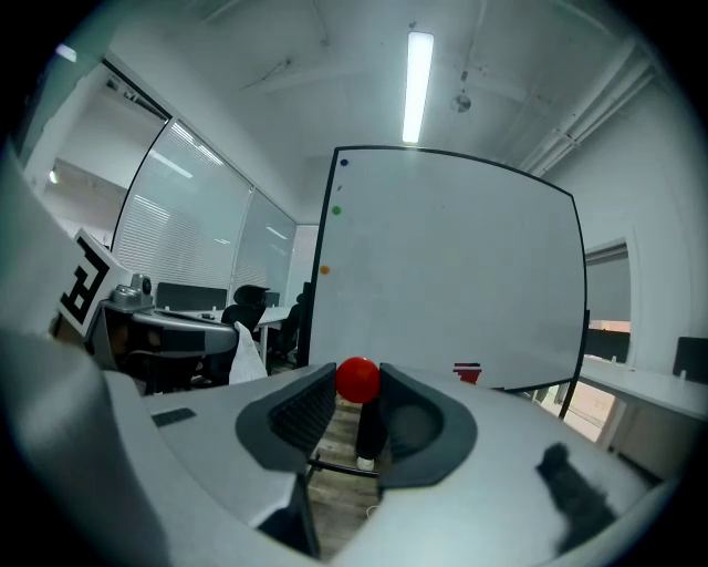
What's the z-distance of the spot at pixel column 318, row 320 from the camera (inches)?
20.9
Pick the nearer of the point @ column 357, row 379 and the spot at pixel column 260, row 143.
point @ column 357, row 379
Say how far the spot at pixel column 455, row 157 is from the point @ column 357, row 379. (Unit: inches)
31.2
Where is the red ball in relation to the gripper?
Between the gripper's jaws
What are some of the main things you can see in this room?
Whiteboard, office chairs, desks, ceiling light, red ball
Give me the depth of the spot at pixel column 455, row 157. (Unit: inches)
20.1
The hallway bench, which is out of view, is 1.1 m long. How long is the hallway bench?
1.1 m
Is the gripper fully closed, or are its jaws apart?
The gripper's jaws are partly open, held apart by a red ball.
